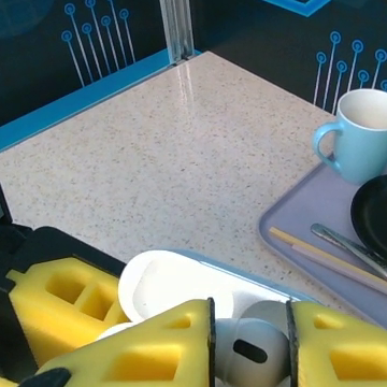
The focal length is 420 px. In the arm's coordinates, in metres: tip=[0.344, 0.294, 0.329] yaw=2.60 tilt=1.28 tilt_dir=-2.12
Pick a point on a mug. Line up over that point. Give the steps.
Mug: pixel (363, 136)
Going straight down, the gripper lands at: (252, 324)
Offset right in the image ≈ 0.133 m
Offset up in the image ≈ 0.334 m
Image right, in the arm's axes = (cos(yaw), sin(yaw)) = (cos(2.60), sin(2.60)) = (-0.857, 0.516)
Image up, in the arm's axes = (-sin(yaw), cos(yaw)) = (-0.516, -0.857)
Move = offset right × image right + offset up × image up = 0.133 × (-0.857, 0.516) + 0.334 × (-0.516, -0.857) = (-0.286, -0.218) m
Target = tip + move = (0.344, 0.294) + (-0.286, -0.218) = (0.058, 0.076) m
Length of the move = √((-0.286)² + (-0.218)²) = 0.360 m
Lined up before the move (within 0.02 m)? 0.360 ≥ 0.02, so no
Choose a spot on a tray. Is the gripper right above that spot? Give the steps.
Tray: pixel (299, 217)
Going straight down, the gripper lands at: (252, 324)
Offset right in the image ≈ 0.062 m
Offset up in the image ≈ 0.293 m
Image right, in the arm's axes = (cos(yaw), sin(yaw)) = (cos(2.60), sin(2.60)) = (-0.857, 0.516)
Image up, in the arm's axes = (-sin(yaw), cos(yaw)) = (-0.516, -0.857)
Move = offset right × image right + offset up × image up = 0.062 × (-0.857, 0.516) + 0.293 × (-0.516, -0.857) = (-0.204, -0.219) m
Target = tip + move = (0.344, 0.294) + (-0.204, -0.219) = (0.140, 0.075) m
Length of the move = √((-0.204)² + (-0.219)²) = 0.299 m
Lined up (within 0.02 m)? 0.299 ≥ 0.02, so no
